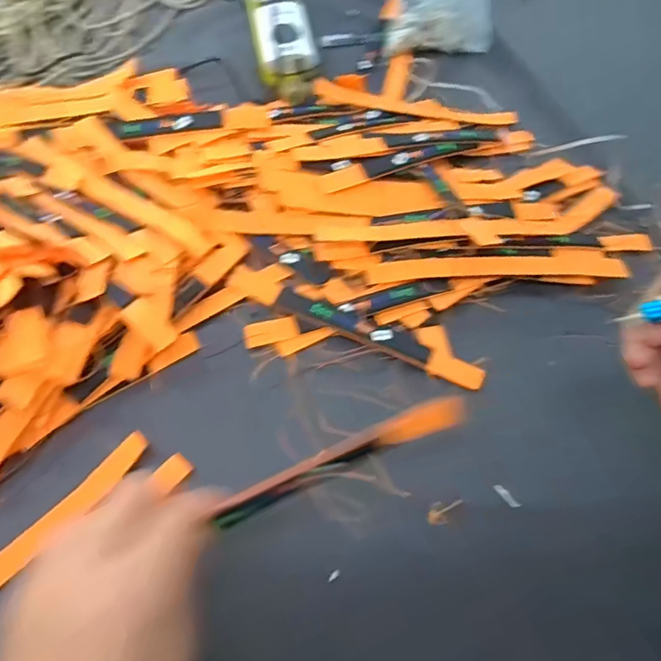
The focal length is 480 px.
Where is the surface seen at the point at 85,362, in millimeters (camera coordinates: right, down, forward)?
(-182, 23, 353)

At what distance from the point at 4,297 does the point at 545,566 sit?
405 millimetres

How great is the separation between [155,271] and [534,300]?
32.2cm

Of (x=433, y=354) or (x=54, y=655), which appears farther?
(x=433, y=354)

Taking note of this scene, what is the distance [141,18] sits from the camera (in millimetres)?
621

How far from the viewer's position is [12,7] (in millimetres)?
612

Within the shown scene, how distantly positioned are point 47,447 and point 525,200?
0.46 meters

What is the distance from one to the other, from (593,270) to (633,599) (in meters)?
0.26

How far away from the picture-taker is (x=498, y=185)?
470mm

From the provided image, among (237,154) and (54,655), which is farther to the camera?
(237,154)

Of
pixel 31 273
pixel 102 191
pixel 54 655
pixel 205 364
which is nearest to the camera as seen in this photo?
pixel 54 655

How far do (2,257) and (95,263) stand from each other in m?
0.06

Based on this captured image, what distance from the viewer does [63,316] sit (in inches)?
14.09

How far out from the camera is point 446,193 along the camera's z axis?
446mm

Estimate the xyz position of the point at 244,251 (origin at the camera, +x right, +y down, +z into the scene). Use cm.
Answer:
(-7.7, -7.1, 42.6)

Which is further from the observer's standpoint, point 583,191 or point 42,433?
point 583,191

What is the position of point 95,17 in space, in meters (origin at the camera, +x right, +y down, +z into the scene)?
(-0.308, -0.410, 0.612)

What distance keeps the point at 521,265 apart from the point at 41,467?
0.41 metres

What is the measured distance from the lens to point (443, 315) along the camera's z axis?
0.40 metres

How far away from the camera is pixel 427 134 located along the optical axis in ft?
1.58

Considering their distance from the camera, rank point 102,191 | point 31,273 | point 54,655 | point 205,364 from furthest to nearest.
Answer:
point 102,191 > point 205,364 > point 31,273 > point 54,655

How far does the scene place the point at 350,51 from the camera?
59.3cm

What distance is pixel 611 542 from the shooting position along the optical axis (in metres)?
0.30
